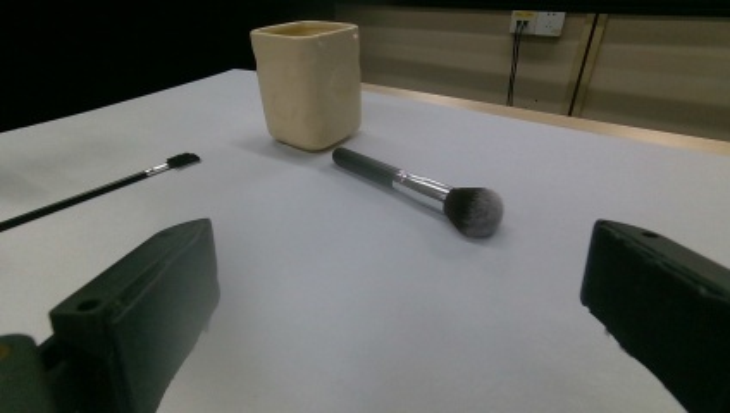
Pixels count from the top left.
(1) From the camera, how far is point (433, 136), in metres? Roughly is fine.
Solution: 0.39
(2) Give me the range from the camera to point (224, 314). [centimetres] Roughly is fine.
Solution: 21
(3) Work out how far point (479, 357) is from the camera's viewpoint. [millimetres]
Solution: 179
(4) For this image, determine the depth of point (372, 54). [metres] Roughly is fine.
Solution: 1.69
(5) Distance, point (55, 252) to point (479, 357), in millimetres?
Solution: 283
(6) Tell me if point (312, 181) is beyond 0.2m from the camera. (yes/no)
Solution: yes
